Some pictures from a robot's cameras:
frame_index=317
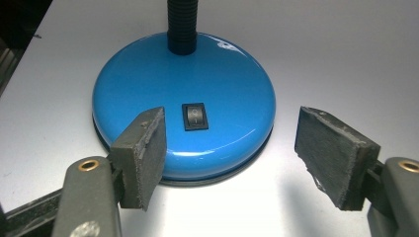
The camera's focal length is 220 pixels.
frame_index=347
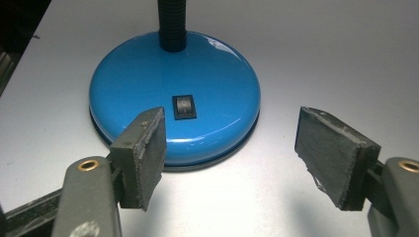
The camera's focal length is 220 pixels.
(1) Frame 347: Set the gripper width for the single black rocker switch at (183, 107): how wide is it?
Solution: About 0.5 inches, judging by the image.
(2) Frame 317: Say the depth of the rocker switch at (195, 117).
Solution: The depth is 5.5 inches.
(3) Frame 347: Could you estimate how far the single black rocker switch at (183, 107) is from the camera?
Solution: Around 5.9 inches.
